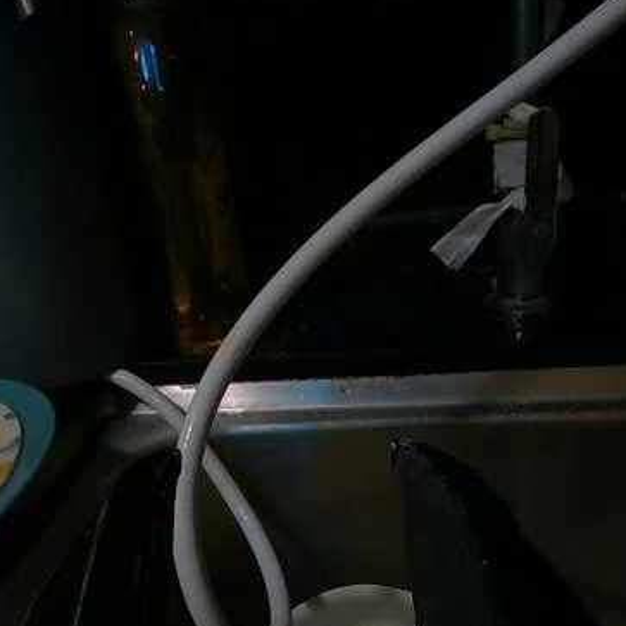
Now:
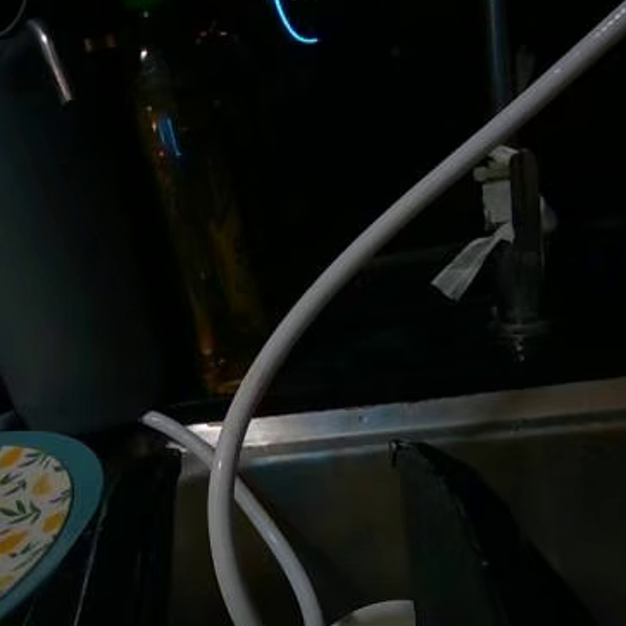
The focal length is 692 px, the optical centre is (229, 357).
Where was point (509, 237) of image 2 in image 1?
[520, 204]
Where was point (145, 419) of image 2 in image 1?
[114, 378]
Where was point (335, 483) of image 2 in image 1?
[312, 458]
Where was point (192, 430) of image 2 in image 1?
[163, 391]
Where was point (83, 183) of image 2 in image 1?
[54, 114]
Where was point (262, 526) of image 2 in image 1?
[232, 500]
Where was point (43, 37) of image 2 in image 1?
out of view
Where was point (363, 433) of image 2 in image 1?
[344, 407]
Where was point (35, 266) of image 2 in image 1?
out of view
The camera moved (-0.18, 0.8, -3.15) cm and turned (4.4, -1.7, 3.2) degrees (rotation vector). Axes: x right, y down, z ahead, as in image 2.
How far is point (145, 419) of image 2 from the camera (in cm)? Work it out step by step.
Same point in image 1: (114, 378)
Lens distortion: small
Corrected for the turn = (114, 378) rotated by (-4.4, 1.7, -3.2) degrees = (137, 437)
Parallax in y = 437 - 419 = 18 px
Pixels from centre = 437 - 357 = 80 px
Depth = (focal length × move down - pixels from centre × move ahead) / parallax = (692 × 0.8 - 80 × (-3.15)) / 18 = (553.6 - (-252)) / 18 = 805.6 / 18 = 44.8 cm
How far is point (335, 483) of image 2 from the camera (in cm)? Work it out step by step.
Same point in image 1: (312, 458)
Lens distortion: small
Corrected for the turn = (312, 458) rotated by (-4.4, 1.7, -3.2) degrees = (341, 508)
Parallax in y = 508 - 483 = 25 px
Pixels from centre = 508 - 357 = 151 px
Depth = (focal length × move down - pixels from centre × move ahead) / parallax = (692 × 0.8 - 151 × (-3.15)) / 25 = (553.6 - (-475.65)) / 25 = 1029.25 / 25 = 41.2 cm
